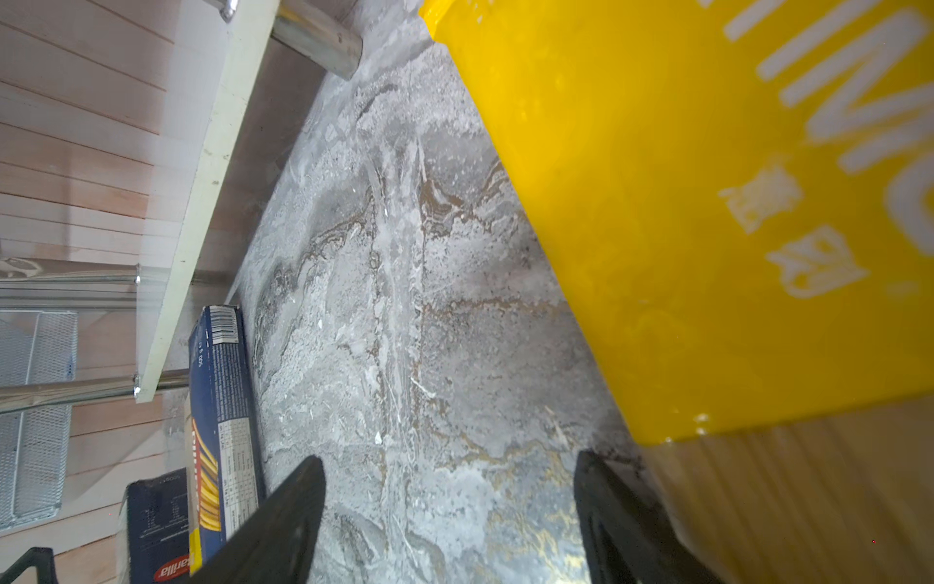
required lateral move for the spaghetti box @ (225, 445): left
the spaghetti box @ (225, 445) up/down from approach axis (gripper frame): 141 mm down
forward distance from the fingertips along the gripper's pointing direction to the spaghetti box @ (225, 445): 124 mm
